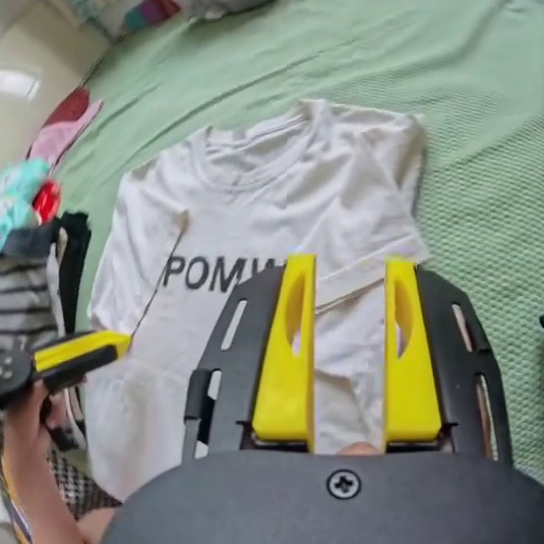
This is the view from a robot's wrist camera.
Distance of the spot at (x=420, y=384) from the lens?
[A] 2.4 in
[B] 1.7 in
A
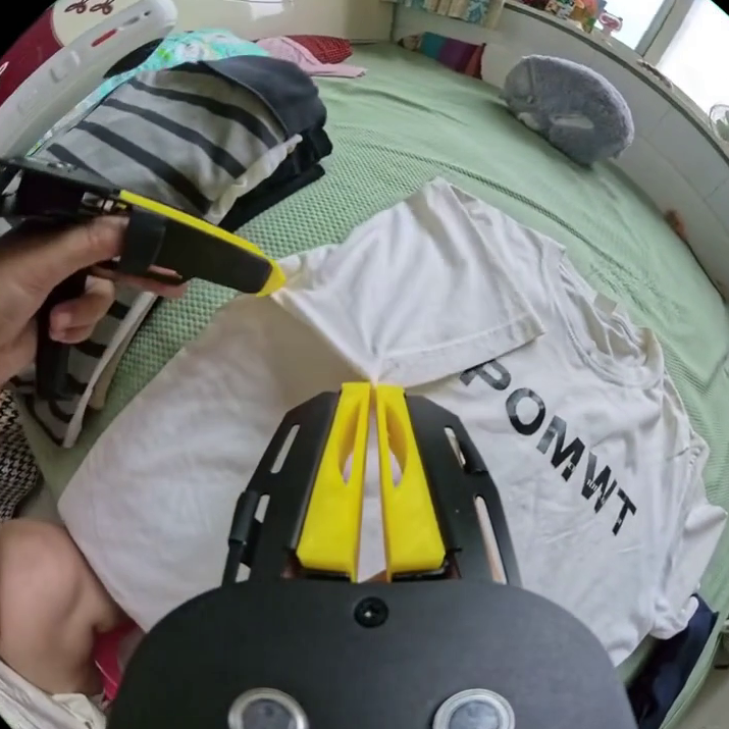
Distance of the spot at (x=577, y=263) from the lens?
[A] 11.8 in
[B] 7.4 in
A
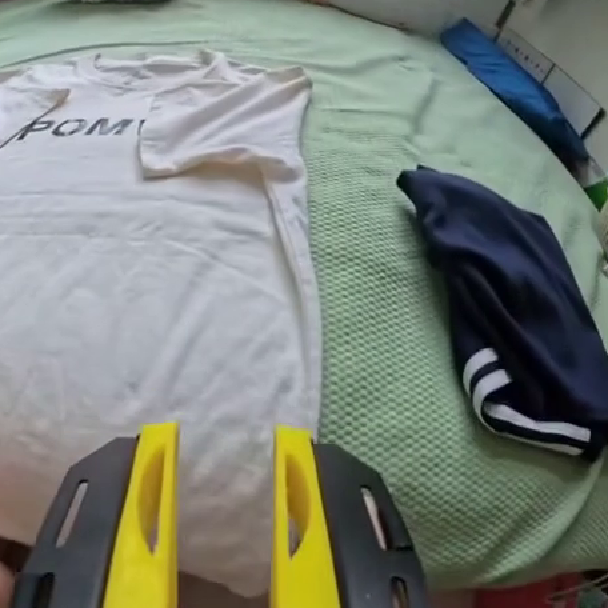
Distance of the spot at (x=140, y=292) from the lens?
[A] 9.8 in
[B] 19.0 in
A
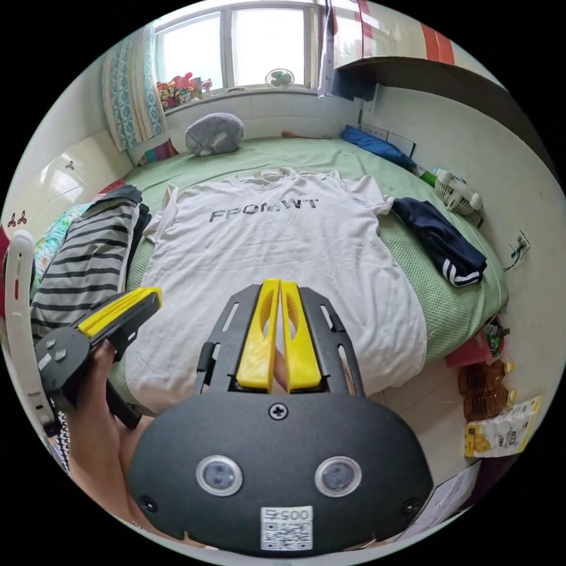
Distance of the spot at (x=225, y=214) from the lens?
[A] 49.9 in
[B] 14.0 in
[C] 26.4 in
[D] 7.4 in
B
